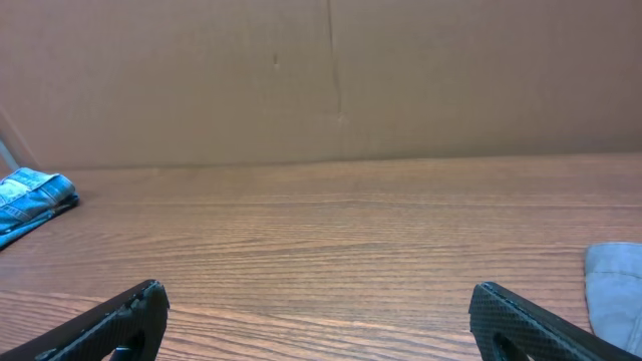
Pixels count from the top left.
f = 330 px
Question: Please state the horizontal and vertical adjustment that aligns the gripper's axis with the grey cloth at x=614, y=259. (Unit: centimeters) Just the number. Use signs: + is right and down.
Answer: 27.1, 11.8

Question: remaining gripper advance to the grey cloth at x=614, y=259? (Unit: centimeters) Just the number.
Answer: 16.9

